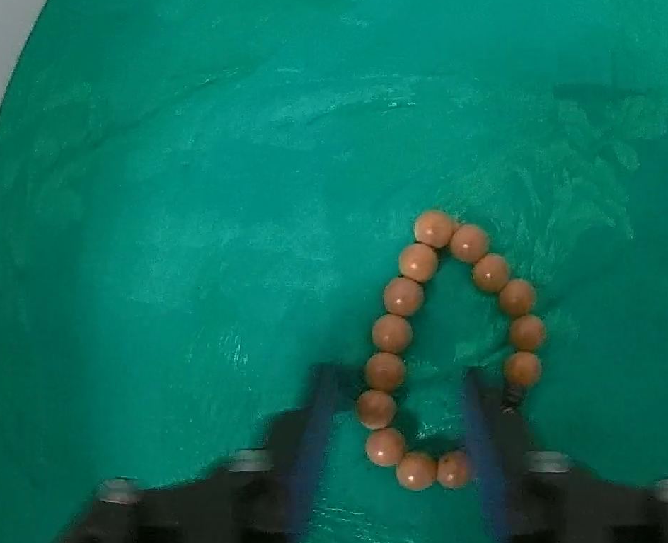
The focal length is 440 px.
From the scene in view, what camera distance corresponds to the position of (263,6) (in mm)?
162

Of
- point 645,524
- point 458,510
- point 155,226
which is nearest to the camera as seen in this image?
point 645,524

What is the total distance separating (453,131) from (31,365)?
17.6 centimetres

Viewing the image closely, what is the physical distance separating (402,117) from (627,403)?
13.3 cm

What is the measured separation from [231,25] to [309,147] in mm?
72

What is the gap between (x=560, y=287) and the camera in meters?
0.136

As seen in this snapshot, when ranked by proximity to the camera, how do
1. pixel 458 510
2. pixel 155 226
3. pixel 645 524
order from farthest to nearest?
pixel 155 226
pixel 458 510
pixel 645 524

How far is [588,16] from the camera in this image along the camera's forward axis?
0.167 m

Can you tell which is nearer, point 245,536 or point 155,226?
point 245,536

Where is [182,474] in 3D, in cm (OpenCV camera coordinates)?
(-4.9, 6.3, 12.1)

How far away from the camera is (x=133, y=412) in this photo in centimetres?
12.5

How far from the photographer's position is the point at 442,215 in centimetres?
13.3

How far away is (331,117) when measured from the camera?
149 millimetres

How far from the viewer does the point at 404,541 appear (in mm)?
116

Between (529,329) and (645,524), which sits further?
(529,329)

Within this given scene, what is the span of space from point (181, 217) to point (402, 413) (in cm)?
9.5

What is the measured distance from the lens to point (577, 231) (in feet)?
0.460

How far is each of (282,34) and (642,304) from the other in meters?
0.177

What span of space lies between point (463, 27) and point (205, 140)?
116mm

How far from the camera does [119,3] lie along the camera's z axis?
0.165 meters

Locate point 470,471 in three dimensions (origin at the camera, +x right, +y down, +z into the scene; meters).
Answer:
(0.039, 0.060, 0.115)

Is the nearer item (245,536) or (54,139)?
(245,536)

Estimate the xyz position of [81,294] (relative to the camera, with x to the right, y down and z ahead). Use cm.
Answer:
(-8.8, 0.8, 13.4)
